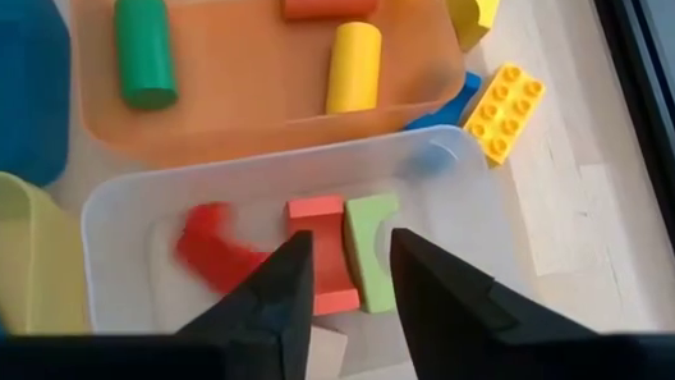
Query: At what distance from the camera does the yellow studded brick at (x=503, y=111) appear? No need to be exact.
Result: The depth is 27 centimetres.
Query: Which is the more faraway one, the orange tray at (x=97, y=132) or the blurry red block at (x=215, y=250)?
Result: That would be the blurry red block.
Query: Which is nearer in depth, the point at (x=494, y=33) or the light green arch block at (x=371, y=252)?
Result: It looks like the light green arch block at (x=371, y=252) is nearer.
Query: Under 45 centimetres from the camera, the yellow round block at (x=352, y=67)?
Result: Yes
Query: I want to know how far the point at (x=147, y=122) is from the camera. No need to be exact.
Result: 24 centimetres.
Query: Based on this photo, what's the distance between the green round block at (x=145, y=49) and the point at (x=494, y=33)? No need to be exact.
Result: Around 23 centimetres, point to point.
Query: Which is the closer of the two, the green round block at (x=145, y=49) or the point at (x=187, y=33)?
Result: The green round block at (x=145, y=49), I think.
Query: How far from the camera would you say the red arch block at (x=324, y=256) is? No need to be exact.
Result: It's roughly 23 centimetres from the lens.
